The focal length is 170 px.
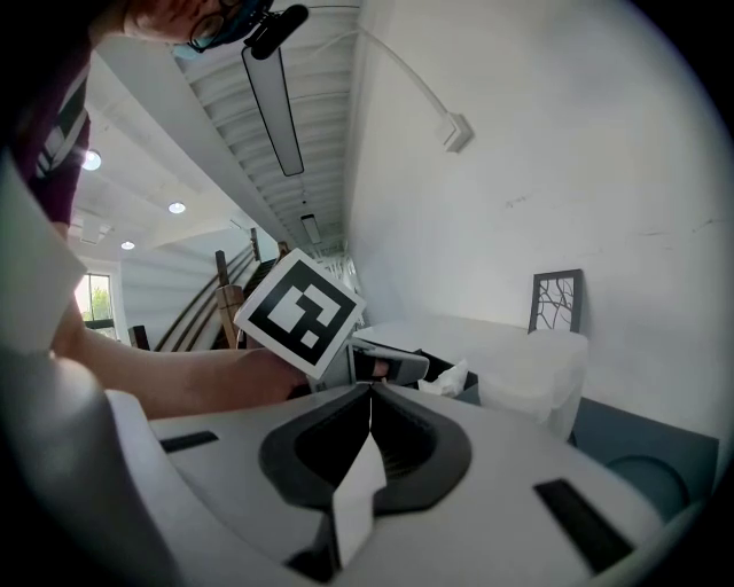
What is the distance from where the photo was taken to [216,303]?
2.284m

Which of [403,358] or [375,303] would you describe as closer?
[403,358]

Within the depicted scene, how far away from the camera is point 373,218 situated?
4.536ft

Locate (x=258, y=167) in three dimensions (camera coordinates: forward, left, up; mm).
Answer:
(1416, 1179, 1359)

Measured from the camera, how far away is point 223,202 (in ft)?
8.535

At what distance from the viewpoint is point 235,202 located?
1.520 m

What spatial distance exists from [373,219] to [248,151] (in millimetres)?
1417

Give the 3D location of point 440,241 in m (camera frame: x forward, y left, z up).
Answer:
(0.643, -0.284, 0.214)

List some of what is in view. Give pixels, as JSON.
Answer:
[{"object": "thin white strip", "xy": [358, 494]}]

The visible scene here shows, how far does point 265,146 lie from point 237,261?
2867mm

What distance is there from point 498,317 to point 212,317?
10.699 ft

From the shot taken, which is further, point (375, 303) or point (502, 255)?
point (375, 303)

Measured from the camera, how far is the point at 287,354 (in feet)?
0.328

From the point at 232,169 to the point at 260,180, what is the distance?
1.617ft

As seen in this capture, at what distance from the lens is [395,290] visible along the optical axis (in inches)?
53.52

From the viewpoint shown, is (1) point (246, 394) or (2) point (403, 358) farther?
(2) point (403, 358)

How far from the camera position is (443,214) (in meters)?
0.578

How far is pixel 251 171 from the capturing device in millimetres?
1412
